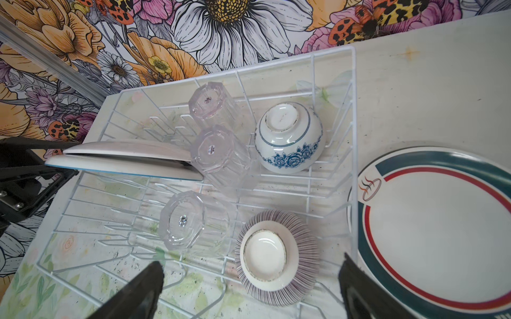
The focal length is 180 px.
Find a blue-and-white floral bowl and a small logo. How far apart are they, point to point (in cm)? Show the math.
Blue-and-white floral bowl: at (290, 137), depth ≈ 24.1 cm
Small logo: at (371, 188), depth ≈ 24.2 cm
Offset across the image ≈ 12.8 cm
Depth offset = 24.2 - 24.1 = 0.1 cm
Total distance = sqrt(offset across the image^2 + depth offset^2) = sqrt(12.8^2 + 0.1^2) = 12.8 cm
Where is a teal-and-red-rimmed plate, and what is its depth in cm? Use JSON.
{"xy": [435, 194], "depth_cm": 22.2}
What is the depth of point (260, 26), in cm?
38.1
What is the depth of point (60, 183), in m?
0.240
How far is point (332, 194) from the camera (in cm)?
27.1
